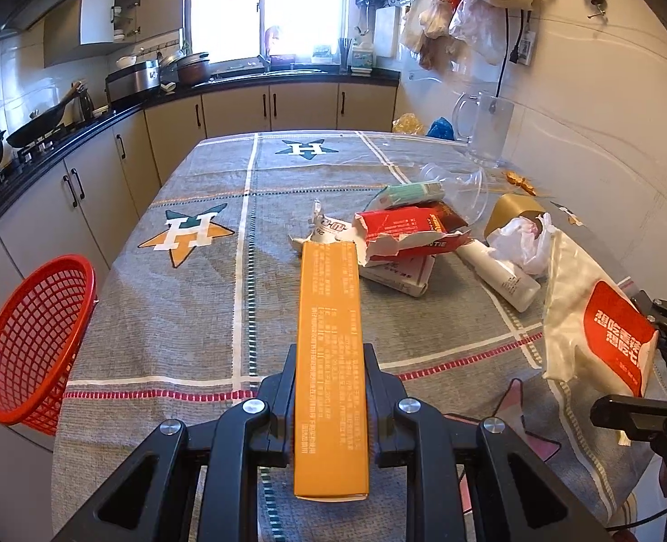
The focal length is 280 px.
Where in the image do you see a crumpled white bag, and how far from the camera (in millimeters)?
[523,241], 180 millimeters

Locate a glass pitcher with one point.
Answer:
(483, 128)

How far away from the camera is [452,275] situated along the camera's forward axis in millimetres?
229

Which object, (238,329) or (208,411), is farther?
(238,329)

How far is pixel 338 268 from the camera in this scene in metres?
0.113

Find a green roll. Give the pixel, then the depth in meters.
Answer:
[410, 191], 0.236 meters

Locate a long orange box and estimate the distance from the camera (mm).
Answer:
(328, 341), 95 mm

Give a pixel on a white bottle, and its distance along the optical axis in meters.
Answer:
(501, 273), 0.203 meters

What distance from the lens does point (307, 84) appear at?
1.231 metres

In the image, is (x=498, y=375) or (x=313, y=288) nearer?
(x=313, y=288)

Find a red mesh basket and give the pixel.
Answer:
(34, 336)

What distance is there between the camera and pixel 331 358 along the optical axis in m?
0.091

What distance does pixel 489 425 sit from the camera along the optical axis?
64 mm

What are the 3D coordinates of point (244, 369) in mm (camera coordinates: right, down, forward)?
(-53, 59, 154)

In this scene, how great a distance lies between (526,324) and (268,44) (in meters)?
1.934

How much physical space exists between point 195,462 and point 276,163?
15.63 inches

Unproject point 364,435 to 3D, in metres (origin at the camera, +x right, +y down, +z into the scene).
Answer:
(0.010, 0.052, 0.077)

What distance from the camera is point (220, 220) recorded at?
0.267 meters

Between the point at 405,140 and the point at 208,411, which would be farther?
the point at 405,140

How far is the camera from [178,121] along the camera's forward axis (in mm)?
1199

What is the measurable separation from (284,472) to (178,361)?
9.5 centimetres

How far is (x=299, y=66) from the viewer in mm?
1499

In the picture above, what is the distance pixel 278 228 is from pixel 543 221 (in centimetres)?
24.0
